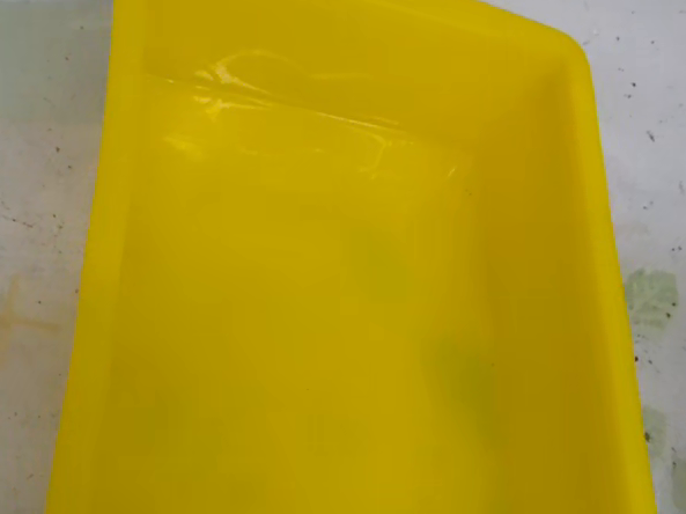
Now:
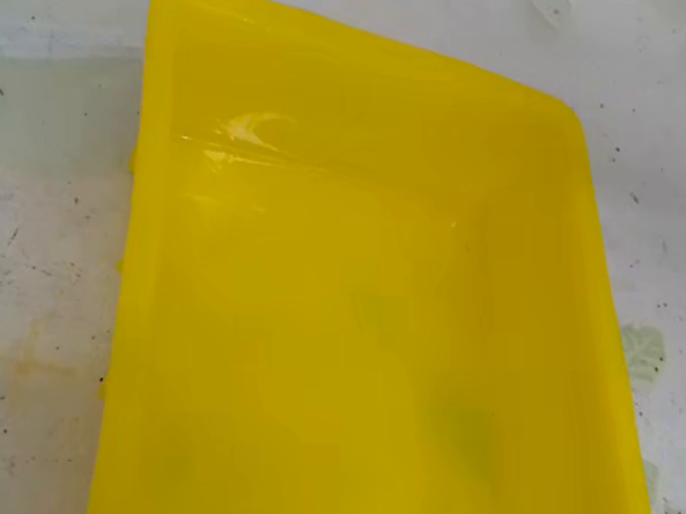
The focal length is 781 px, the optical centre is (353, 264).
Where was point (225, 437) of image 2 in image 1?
[212, 390]
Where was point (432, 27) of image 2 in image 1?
out of view
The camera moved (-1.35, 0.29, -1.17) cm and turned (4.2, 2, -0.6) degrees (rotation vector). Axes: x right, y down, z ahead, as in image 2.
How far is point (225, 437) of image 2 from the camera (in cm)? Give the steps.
Match in image 1: (212, 390)
Lens distortion: small, but non-square pixels can throw off triangulation
Depth ≈ 28.2 cm
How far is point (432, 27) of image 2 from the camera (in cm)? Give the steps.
Match in image 1: out of view, so can't triangulate
Depth ≈ 43.3 cm
